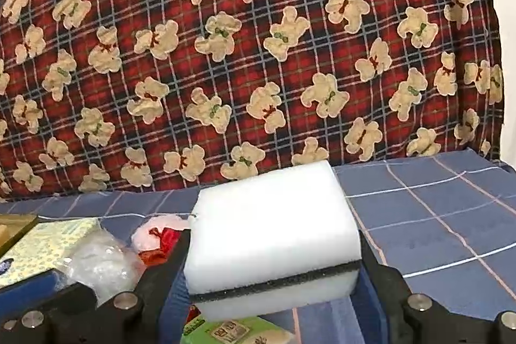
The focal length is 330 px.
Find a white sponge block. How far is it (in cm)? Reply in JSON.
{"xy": [273, 241], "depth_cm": 9.5}
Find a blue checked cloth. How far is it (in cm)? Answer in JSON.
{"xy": [472, 238], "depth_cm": 28.3}
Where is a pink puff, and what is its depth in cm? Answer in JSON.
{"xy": [143, 241], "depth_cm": 31.6}
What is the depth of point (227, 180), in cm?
55.2
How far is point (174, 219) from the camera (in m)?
0.36
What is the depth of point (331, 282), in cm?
9.5
